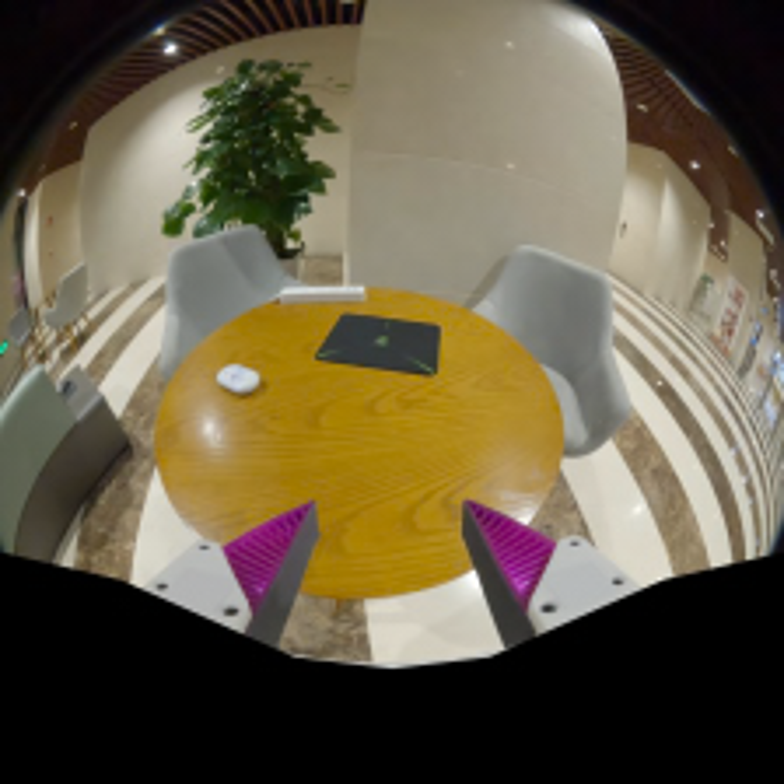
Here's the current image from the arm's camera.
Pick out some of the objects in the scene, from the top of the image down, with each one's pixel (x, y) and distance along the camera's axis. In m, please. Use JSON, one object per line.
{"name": "grey chair", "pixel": [225, 274], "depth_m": 1.148}
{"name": "white rectangular box", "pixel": [292, 295], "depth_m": 0.780}
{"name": "grey chair", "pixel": [554, 306], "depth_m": 1.142}
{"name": "black laptop", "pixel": [369, 341], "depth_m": 0.661}
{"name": "white computer mouse", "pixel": [236, 379], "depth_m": 0.512}

